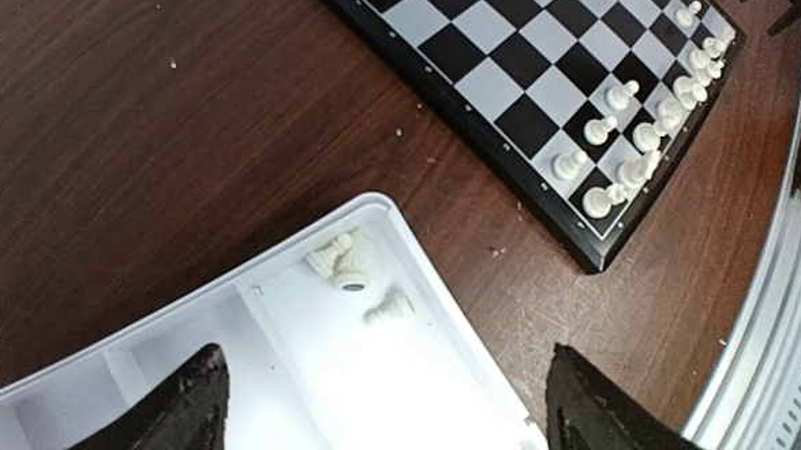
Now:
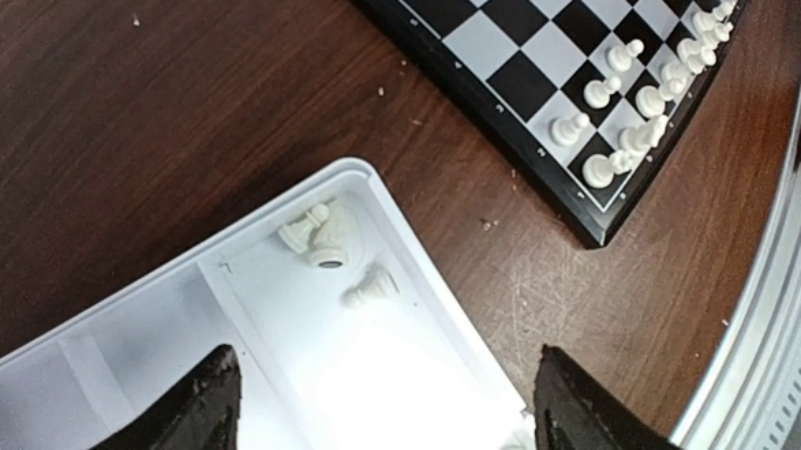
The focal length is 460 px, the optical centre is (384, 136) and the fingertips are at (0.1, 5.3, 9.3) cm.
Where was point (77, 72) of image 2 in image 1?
[117, 110]
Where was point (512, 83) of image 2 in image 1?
[517, 124]
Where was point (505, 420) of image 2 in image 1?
[509, 431]
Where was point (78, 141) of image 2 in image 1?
[120, 173]
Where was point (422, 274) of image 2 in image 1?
[436, 297]
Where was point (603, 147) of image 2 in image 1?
[602, 181]
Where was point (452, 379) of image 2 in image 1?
[462, 393]
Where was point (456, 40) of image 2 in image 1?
[466, 85]
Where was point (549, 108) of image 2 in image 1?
[551, 146]
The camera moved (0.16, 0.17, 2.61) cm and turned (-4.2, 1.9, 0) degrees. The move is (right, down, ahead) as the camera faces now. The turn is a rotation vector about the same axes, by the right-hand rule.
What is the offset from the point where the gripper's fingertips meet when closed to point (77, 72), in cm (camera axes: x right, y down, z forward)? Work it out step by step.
In image 1: (117, 110)
Lens distortion: too large to triangulate
Depth by eye ~ 22.6 cm
Right of the camera ~ -18.0 cm
Down from the camera ~ -3.7 cm
From the fingertips = (right, down, depth) - fingertips = (-18.0, -3.7, 22.6) - (0.1, 5.3, 9.3) = (-18.1, -9.0, 13.3) cm
Between the fingers? no
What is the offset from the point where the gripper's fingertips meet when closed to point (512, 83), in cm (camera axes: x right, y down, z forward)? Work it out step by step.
In image 1: (517, 124)
Lens distortion: too large to triangulate
Depth by eye ~ 23.9 cm
Right of the camera ~ 6.8 cm
Down from the camera ~ -2.8 cm
From the fingertips = (right, down, depth) - fingertips = (6.8, -2.8, 23.9) - (0.1, 5.3, 9.3) = (6.7, -8.1, 14.6) cm
Between the fingers? no
